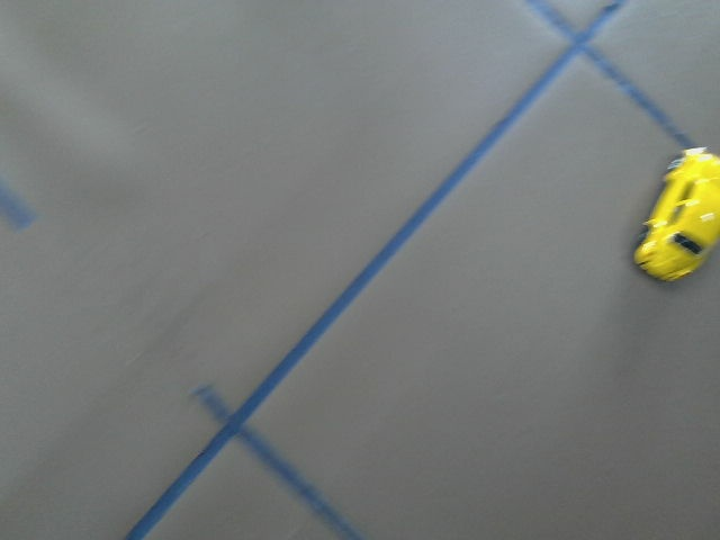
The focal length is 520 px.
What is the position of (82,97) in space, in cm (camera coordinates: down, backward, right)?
(-13.3, -39.5, -21.0)

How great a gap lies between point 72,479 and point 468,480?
278mm

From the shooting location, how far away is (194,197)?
392mm

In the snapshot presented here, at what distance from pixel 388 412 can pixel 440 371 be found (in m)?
0.049

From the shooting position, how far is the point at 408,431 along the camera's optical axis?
38.7cm

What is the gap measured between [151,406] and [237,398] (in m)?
0.060

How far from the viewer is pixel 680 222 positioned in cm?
41.5

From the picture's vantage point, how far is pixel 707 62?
0.452m

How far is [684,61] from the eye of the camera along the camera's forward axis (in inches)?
17.73

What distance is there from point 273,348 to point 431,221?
6.09 inches

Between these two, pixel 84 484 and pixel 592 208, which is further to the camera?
pixel 592 208

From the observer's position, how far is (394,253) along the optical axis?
0.403 meters

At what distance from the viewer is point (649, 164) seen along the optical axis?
1.419ft

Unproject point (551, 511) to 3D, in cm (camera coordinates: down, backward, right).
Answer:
(17.8, -39.0, 14.3)

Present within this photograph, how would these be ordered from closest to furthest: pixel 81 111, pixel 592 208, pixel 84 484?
pixel 84 484
pixel 81 111
pixel 592 208

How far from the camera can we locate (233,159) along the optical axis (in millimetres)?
400

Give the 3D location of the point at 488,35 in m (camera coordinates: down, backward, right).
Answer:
(-0.198, -0.436, 0.107)

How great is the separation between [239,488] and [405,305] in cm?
17.7

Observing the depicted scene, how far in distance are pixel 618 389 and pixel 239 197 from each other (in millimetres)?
326

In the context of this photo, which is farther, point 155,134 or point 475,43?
point 475,43

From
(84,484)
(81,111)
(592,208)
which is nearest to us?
(84,484)

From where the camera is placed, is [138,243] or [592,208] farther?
[592,208]

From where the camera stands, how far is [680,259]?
414mm
